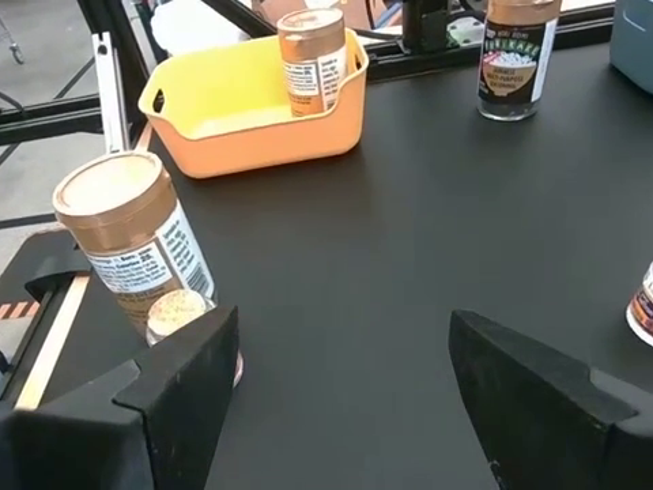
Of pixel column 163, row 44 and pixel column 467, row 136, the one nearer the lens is pixel column 467, row 136.
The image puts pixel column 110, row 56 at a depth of 469 millimetres.
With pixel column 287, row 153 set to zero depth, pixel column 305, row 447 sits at -178 millimetres.
